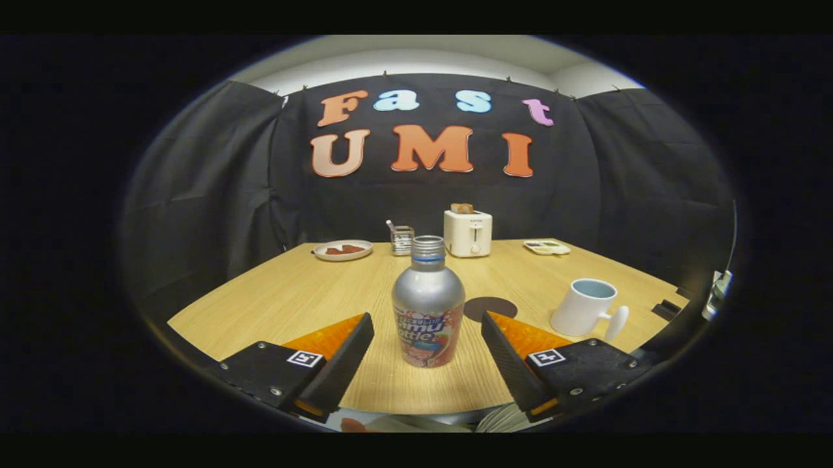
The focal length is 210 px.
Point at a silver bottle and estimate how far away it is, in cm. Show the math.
Pixel: (429, 293)
Edge pixels: (392, 301), (464, 301)
Size in the image = 464 - 392 = 72 px
Physical size ~ 6.3 cm
Depth = focal length * physical size / size in the image = 210 * 6.3 / 72 = 18.4 cm
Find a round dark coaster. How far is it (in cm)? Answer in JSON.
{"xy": [478, 304], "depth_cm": 36.5}
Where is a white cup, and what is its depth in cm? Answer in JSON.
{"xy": [580, 312], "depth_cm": 22.4}
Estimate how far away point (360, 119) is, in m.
0.826
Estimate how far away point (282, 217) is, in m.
0.924
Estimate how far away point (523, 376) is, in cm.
6.8
